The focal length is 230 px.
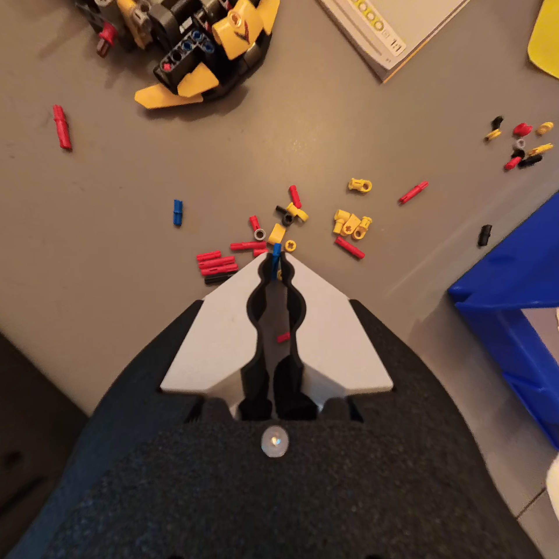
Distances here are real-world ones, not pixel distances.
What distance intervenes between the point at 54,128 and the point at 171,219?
8.4cm

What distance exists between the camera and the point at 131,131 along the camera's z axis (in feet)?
0.485

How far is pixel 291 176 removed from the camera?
0.533 feet

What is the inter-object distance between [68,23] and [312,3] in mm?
154

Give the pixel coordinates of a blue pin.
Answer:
[276,257]

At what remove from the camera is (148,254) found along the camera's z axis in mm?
152

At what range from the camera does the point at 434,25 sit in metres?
0.169

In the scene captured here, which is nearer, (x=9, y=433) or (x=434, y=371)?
(x=9, y=433)

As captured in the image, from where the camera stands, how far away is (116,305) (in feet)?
0.492

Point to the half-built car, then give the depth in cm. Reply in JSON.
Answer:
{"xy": [193, 51], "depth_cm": 13.0}

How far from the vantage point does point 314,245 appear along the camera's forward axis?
0.547 ft

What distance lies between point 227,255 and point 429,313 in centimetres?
15.8

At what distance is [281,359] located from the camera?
0.544 ft

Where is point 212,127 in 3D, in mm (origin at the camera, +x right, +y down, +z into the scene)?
(-44, -100, 154)

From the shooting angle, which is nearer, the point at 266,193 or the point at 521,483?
the point at 266,193

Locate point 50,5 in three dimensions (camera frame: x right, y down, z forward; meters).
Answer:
(-0.135, -0.162, 0.139)

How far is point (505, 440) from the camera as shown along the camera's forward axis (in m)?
0.193

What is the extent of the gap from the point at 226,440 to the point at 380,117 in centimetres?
21.1

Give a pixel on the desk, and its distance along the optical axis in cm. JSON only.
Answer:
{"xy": [121, 196], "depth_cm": 14.8}
